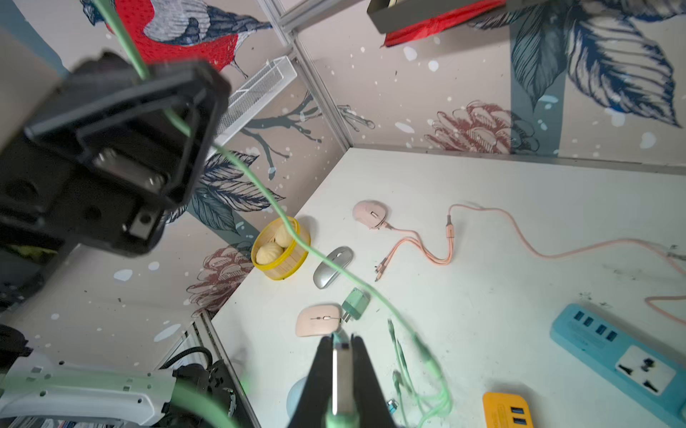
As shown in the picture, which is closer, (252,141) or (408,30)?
(408,30)

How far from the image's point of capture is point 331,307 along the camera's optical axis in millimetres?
514

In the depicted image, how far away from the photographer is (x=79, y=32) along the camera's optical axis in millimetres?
473

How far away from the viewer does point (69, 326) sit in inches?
21.93

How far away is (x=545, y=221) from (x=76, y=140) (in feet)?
1.906

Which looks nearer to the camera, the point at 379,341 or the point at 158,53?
the point at 379,341

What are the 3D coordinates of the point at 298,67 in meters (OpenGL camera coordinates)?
(-0.134, 0.425, -0.764)

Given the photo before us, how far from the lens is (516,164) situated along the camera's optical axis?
0.526 meters

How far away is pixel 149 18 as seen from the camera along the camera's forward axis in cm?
53.2

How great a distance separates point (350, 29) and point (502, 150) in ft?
1.540

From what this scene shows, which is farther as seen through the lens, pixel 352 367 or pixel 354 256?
pixel 354 256

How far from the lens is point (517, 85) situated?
0.475 metres

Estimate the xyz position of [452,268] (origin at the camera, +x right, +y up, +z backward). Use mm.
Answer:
(211, -102, -458)

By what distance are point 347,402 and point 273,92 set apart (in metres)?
0.693

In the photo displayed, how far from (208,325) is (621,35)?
102.3 cm

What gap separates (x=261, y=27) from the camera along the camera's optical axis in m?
0.679

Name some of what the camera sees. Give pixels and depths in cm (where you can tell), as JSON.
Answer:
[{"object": "flat silver plug", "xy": [340, 370], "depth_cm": 7.4}, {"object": "pink cable", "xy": [449, 231]}]

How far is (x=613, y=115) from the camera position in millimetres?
415
